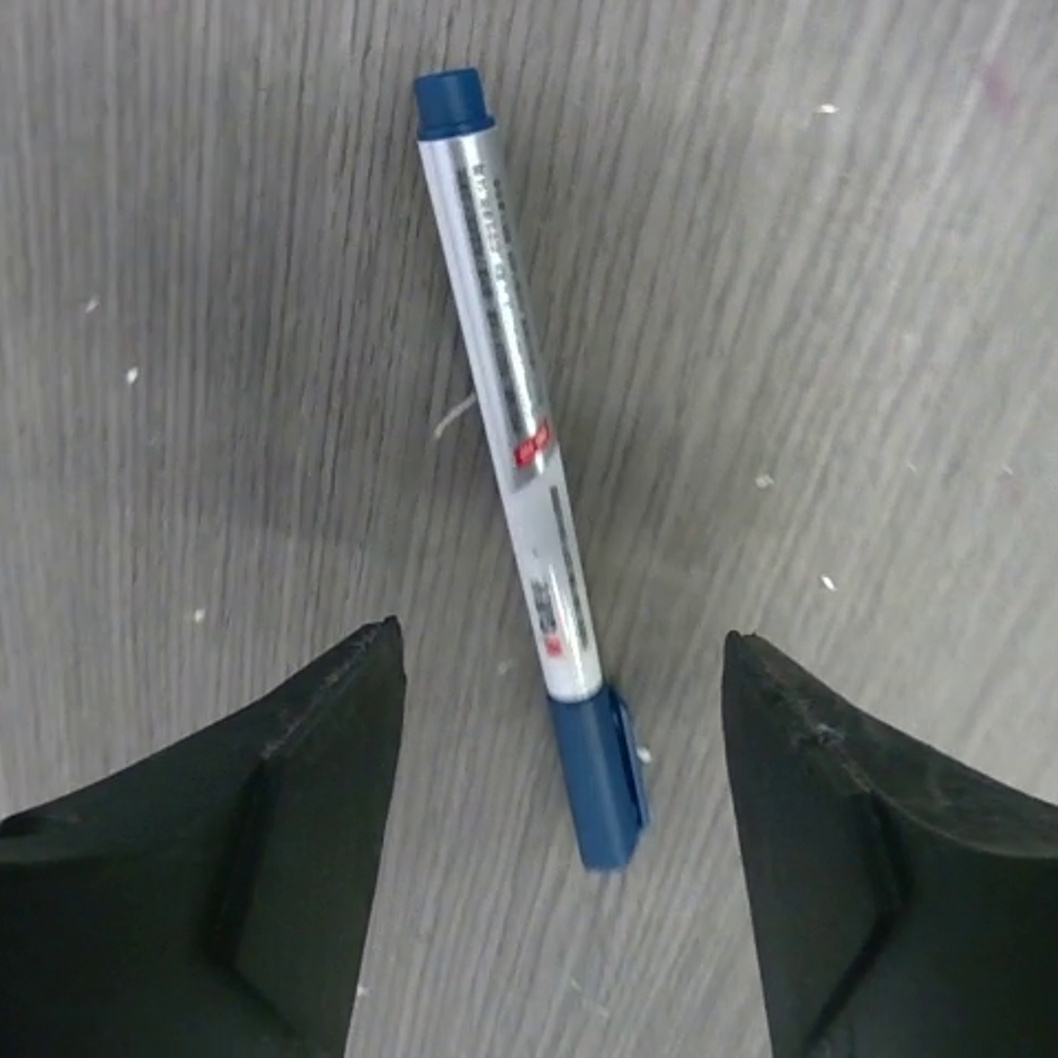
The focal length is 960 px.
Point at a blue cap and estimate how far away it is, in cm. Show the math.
Location: (598, 748)
Endpoints: (567, 786), (643, 771)
Size in the image = √((643 - 567)² + (786 - 771)²) = 77 px
True size ≈ 1.5 cm
Depth = focal length × true size / size in the image = 960 × 1.5 / 77 = 18.7 cm
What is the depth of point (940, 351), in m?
0.146
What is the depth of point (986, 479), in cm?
15.6
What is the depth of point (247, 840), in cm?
7.5
